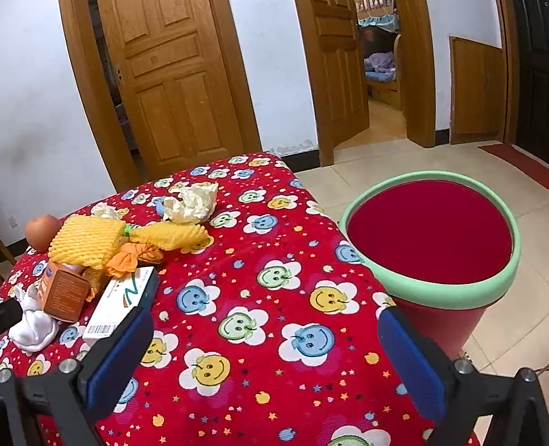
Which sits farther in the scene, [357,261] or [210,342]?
[357,261]

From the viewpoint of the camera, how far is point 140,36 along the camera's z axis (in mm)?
1322

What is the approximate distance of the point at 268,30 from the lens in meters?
1.229

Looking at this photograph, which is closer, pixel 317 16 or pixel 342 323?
pixel 342 323

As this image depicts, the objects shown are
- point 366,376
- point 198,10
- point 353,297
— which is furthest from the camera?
point 198,10

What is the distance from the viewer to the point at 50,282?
0.194 meters

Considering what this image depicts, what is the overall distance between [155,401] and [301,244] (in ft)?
0.618

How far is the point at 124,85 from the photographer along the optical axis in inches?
59.66

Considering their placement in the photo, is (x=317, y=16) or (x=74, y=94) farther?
(x=317, y=16)

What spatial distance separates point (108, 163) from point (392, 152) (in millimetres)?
1930

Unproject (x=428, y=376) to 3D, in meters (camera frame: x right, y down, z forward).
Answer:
(0.047, 0.046, 0.063)

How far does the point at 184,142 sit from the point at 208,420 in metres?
1.858

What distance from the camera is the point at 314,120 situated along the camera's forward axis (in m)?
1.568

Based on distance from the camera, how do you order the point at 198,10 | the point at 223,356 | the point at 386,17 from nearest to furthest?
the point at 223,356
the point at 198,10
the point at 386,17

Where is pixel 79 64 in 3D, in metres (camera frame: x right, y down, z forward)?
(-1.106, -0.932, 1.061)

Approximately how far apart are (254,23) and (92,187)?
1415 millimetres

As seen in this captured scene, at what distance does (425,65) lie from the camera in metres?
1.465

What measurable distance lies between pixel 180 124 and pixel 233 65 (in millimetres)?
598

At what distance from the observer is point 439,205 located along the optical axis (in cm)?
37.4

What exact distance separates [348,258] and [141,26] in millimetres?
1925

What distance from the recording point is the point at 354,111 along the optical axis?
209.6cm

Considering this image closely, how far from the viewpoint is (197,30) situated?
132.4cm

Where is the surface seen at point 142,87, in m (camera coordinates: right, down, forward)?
(-0.890, -0.934, 1.534)
